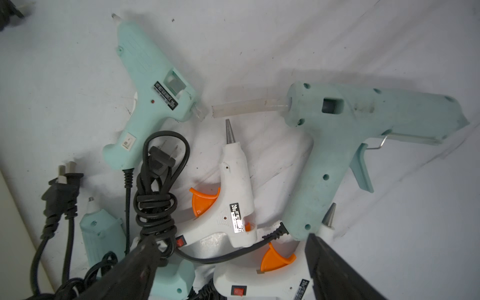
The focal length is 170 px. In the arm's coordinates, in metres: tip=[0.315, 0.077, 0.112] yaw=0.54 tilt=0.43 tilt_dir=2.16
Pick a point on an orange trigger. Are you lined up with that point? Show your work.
Orange trigger: pixel (202, 200)
Spot straight below the gripper: (236, 201)
Offset right in the picture ≈ -0.037 m
Offset up in the picture ≈ -0.003 m
Picture right, in the arm's axes = (cos(yaw), sin(yaw)) = (cos(0.54), sin(0.54)) = (0.858, 0.514)
Picture up, in the arm's axes = (-sin(yaw), cos(yaw)) = (-0.514, 0.858)
Move = offset right × picture right + offset up × picture up = -0.037 × (0.858, 0.514) + (-0.003) × (-0.514, 0.858) = (-0.030, -0.022) m
Goal = tip + move = (0.315, 0.077) + (-0.030, -0.022) = (0.285, 0.055) m
Distance to move = √((-0.030)² + (-0.022)²) = 0.037 m
Lined up (within 0.02 m)? 0.037 ≥ 0.02, so no
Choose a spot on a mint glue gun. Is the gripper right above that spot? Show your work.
Mint glue gun: pixel (344, 114)
Spot straight below the gripper: (236, 201)
Offset right in the picture ≈ 0.091 m
Offset up in the picture ≈ 0.078 m
Picture right, in the arm's axes = (cos(yaw), sin(yaw)) = (cos(0.54), sin(0.54)) = (0.858, 0.514)
Picture up, in the arm's axes = (-sin(yaw), cos(yaw)) = (-0.514, 0.858)
Move = offset right × picture right + offset up × picture up = 0.091 × (0.858, 0.514) + 0.078 × (-0.514, 0.858) = (0.038, 0.114) m
Goal = tip + move = (0.315, 0.077) + (0.038, 0.114) = (0.353, 0.191) m
Distance to move = √(0.038² + 0.114²) = 0.120 m
Lined up (within 0.02 m)? 0.120 ≥ 0.02, so no
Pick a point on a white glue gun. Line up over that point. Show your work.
White glue gun: pixel (282, 279)
Spot straight below the gripper: (236, 201)
Offset right in the picture ≈ 0.047 m
Offset up in the picture ≈ -0.075 m
Picture right, in the arm's axes = (cos(yaw), sin(yaw)) = (cos(0.54), sin(0.54)) = (0.858, 0.514)
Picture up, in the arm's axes = (-sin(yaw), cos(yaw)) = (-0.514, 0.858)
Move = offset right × picture right + offset up × picture up = 0.047 × (0.858, 0.514) + (-0.075) × (-0.514, 0.858) = (0.079, -0.040) m
Goal = tip + move = (0.315, 0.077) + (0.079, -0.040) = (0.394, 0.037) m
Distance to move = √(0.079² + (-0.040)²) = 0.089 m
Lined up before moving (within 0.02 m)? 0.089 ≥ 0.02, so no
